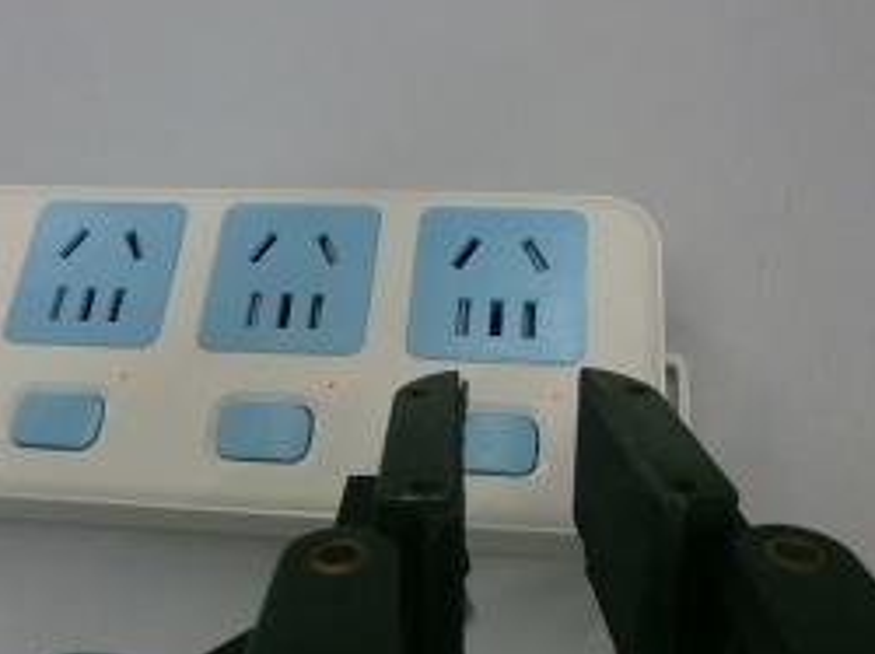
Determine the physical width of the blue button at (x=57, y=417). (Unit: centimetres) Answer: 1.1 cm
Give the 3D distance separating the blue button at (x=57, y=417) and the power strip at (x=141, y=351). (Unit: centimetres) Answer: 2.0 cm
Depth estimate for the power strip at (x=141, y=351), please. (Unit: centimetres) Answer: 15.2 cm
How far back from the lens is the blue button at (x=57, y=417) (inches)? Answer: 5.8 in
